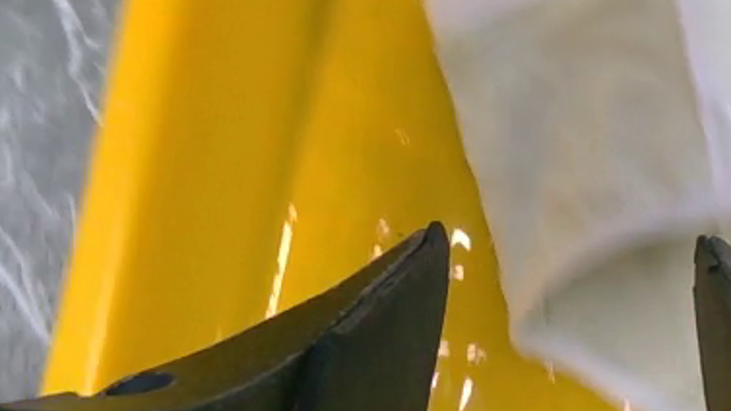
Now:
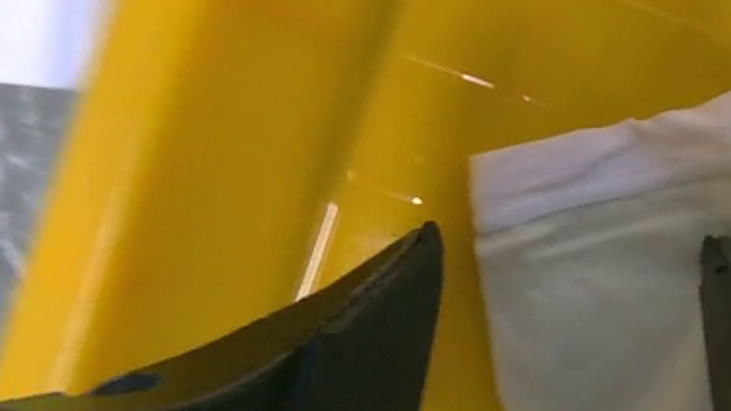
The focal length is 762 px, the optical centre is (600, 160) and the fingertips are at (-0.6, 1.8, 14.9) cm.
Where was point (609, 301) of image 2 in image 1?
[538, 75]
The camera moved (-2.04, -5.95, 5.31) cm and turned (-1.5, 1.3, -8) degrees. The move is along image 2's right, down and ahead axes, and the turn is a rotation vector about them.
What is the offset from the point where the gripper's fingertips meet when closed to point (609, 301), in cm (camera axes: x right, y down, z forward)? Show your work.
In image 1: (538, 75)
Lens distortion: small
Without the rotation = (538, 75) rotated by (1.5, -1.3, 8) degrees = (534, 46)
Shift in y = 46 - 301 = -255 px
Pixels from centre = 46 - 160 = -114 px
Depth = (focal length * move down - pixels from centre * move ahead) / shift = (762 * (-5.95) - (-114) * 5.31) / (-255) = (-4533.9 - (-605.34)) / (-255) = -3928.56 / (-255) = 15.4 cm
Right of the camera = (x - centre x) * depth / focal length = (609 - 600) * 15.4 / 762 = 0.2 cm
Down from the camera = (y - centre y) * depth / focal length = (301 - 160) * 15.4 / 762 = 2.8 cm
From the fingertips = (right, down, depth) - fingertips = (0.2, 2.8, 15.4) - (-0.6, 1.8, 14.9) = (0.8, 1.0, 0.5) cm
Between the fingers? maybe
